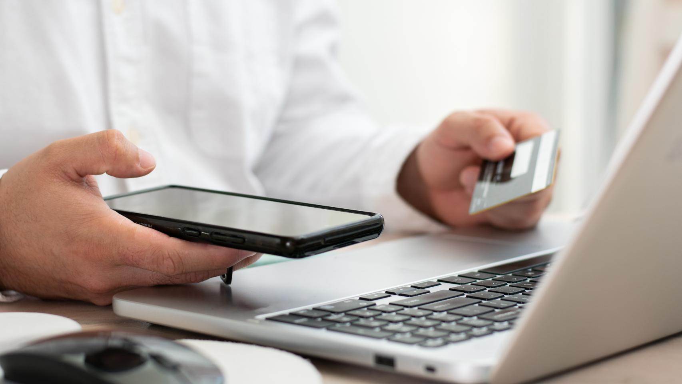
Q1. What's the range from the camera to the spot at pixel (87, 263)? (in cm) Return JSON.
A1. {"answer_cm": 60.8}

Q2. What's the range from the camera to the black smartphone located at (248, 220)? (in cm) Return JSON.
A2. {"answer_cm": 58.3}

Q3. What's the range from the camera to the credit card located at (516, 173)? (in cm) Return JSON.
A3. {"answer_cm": 74.6}

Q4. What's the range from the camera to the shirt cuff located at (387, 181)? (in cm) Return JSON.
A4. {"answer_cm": 94.2}

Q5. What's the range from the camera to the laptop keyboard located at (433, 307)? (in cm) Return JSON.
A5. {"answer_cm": 53.6}

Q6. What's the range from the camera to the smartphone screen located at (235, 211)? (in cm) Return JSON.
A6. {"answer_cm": 61.3}

